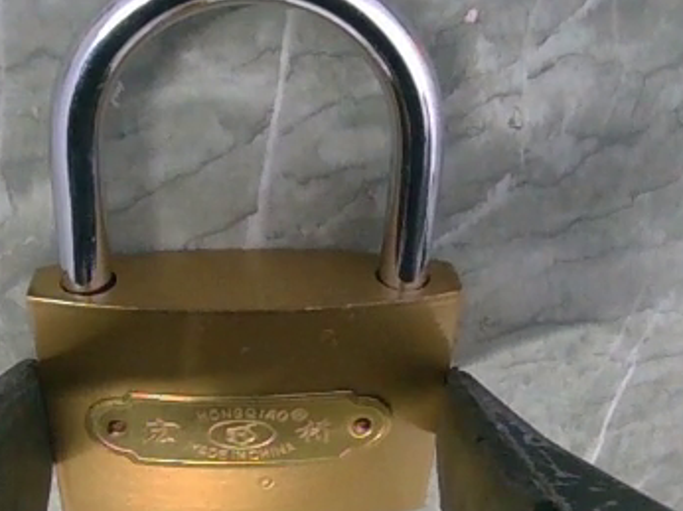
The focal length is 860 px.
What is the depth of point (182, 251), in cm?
13.9
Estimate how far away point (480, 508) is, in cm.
11.0
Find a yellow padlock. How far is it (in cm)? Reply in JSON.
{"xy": [239, 364], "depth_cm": 13.4}
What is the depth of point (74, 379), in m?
0.136
